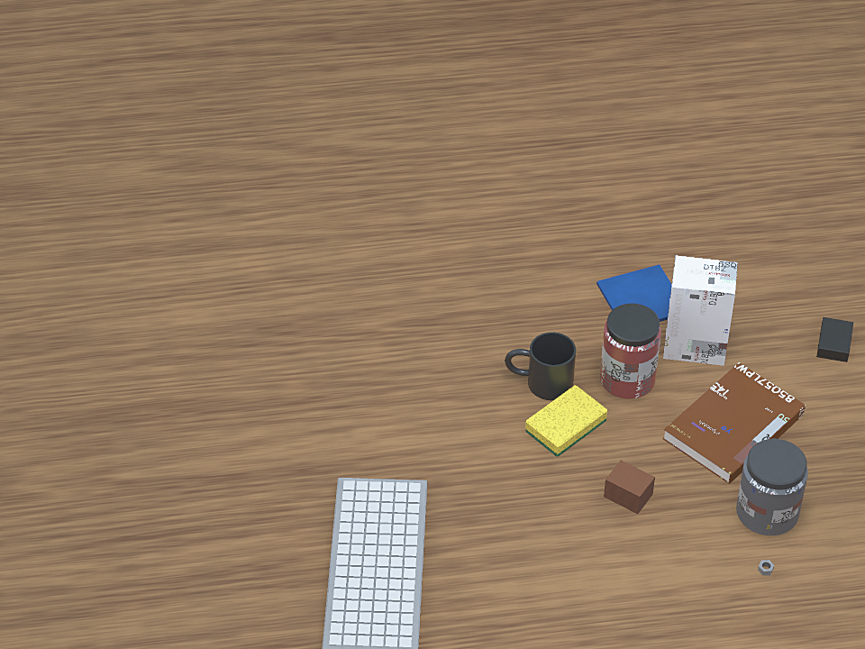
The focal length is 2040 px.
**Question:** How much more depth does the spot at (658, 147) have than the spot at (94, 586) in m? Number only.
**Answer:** 0.61

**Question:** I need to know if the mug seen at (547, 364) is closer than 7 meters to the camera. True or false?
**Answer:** true

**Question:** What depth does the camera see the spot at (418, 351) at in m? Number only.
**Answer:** 3.15

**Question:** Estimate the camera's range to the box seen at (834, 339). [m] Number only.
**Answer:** 3.14

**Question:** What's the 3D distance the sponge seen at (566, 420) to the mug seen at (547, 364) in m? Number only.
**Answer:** 0.09

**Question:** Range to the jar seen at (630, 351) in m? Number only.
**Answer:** 3.00

